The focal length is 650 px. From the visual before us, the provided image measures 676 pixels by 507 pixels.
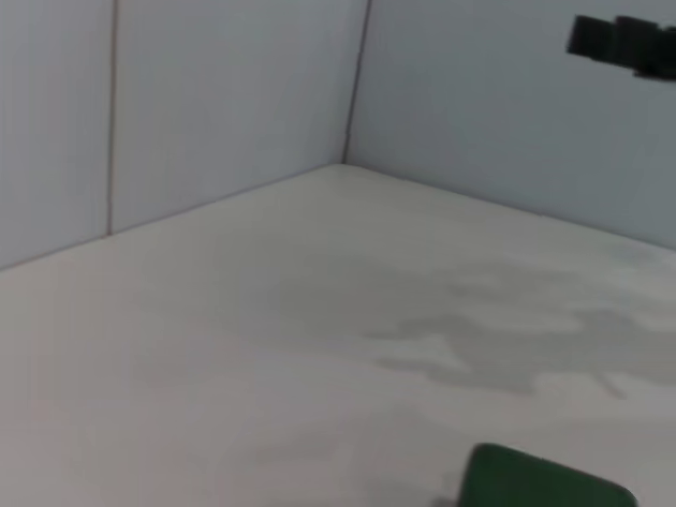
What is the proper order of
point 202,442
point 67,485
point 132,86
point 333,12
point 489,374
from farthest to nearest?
point 333,12 > point 132,86 > point 489,374 > point 202,442 > point 67,485

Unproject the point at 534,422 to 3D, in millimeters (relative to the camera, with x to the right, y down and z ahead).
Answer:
(103, 89, 347)

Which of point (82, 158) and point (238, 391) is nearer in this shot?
point (238, 391)

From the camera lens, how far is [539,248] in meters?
0.627

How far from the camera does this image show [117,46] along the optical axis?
1.427ft

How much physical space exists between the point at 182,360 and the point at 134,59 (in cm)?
22.6

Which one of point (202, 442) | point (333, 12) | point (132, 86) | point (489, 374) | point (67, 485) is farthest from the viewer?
point (333, 12)

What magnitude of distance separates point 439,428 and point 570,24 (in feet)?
1.653

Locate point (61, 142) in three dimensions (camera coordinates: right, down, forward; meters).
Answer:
(-0.176, -0.071, 0.417)

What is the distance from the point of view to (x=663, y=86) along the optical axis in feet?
2.138

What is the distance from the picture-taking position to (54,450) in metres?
0.269

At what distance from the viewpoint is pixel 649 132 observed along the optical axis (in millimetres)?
669

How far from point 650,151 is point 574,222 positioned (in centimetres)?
10.3

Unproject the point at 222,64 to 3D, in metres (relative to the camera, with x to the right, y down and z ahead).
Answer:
(-0.095, -0.157, 0.543)

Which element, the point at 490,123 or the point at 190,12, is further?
the point at 490,123

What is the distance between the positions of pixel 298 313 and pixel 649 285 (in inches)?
13.18

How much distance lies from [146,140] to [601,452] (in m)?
0.365

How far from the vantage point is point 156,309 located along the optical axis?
39.2 cm

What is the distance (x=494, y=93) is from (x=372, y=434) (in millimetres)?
509

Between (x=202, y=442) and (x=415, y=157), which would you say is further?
(x=415, y=157)

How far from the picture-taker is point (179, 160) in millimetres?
529

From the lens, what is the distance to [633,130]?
26.56 inches

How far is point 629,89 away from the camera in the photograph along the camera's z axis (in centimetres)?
66.5
